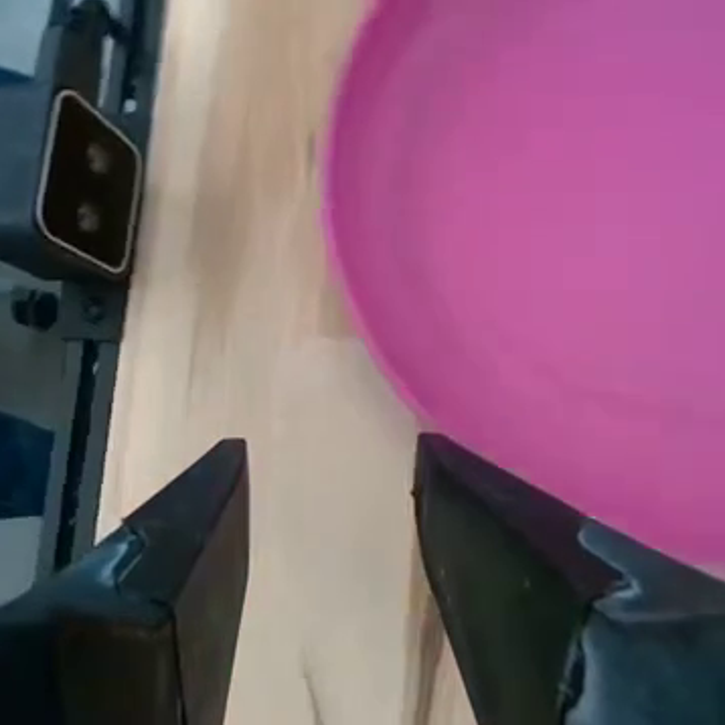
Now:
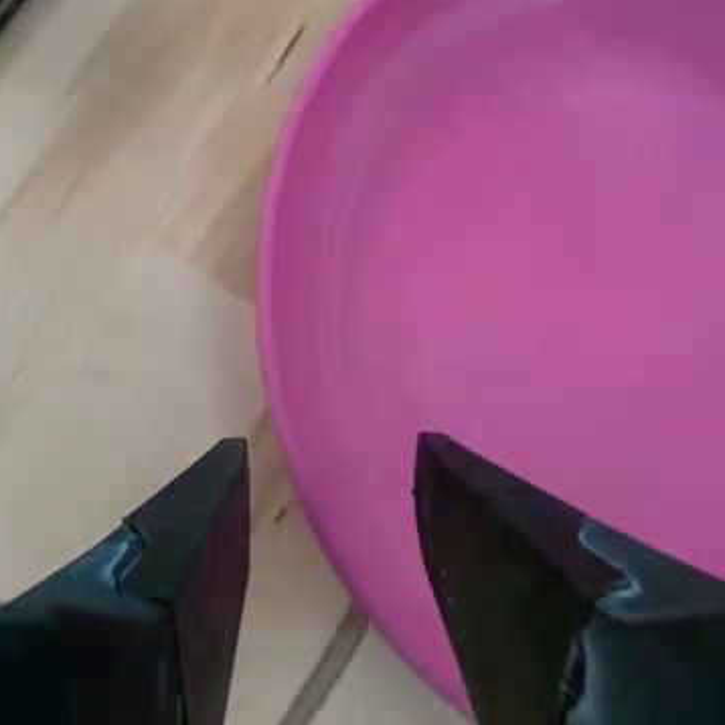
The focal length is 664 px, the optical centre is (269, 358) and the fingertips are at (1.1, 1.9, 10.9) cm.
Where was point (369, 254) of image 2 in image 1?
[433, 258]
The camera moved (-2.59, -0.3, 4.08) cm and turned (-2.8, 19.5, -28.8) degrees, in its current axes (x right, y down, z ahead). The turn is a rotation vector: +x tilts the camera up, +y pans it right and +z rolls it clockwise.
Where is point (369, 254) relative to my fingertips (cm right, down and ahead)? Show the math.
Same point in image 1: (433, 258)
Lens distortion: small
Corrected for the turn = (433, 258) rotated by (2.8, -19.5, 28.8) degrees = (248, 264)
Shift in x = 248 - 369 = -121 px
Pixels from centre = 248 - 269 = -21 px
Depth = (focal length · move right - pixels from centre · move ahead) / shift = (664 · (-2.59) - (-21) · 4.08) / (-121) = (-1719.76 - (-85.68)) / (-121) = -1634.08 / (-121) = 13.5 cm
Right of the camera = (x - centre x) · depth / focal length = (369 - 269) · 13.5 / 664 = 2.0 cm
Down from the camera = (y - centre y) · depth / focal length = (254 - 358) · 13.5 / 664 = -2.1 cm
Offset = (right, down, depth) - fingertips = (2.0, -2.1, 13.5) - (1.1, 1.9, 10.9) = (0.9, -4.0, 2.6) cm
Would closing now pinch that exact spot? no
